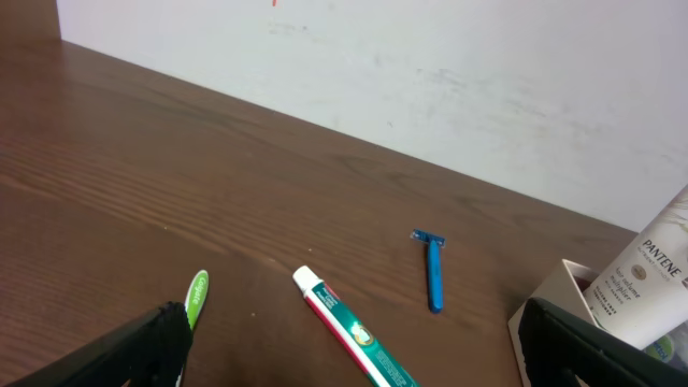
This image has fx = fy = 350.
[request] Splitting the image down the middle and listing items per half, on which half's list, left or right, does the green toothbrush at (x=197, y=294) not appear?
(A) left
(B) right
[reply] B
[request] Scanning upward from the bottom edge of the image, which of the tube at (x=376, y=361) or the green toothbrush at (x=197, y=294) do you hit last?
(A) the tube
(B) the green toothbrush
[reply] B
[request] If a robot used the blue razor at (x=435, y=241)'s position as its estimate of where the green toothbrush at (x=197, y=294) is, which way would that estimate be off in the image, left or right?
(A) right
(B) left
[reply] A
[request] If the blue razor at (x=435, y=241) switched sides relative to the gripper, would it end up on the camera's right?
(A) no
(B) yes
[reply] A
